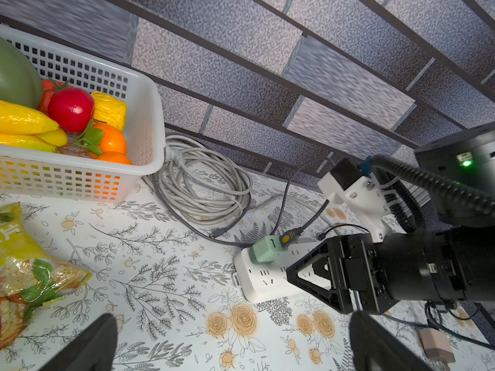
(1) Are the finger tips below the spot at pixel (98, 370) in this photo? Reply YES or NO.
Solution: NO
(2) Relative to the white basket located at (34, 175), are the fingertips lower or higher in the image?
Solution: lower
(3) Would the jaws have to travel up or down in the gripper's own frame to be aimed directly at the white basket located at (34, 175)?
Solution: down
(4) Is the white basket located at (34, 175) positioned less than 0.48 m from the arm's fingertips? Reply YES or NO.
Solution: YES
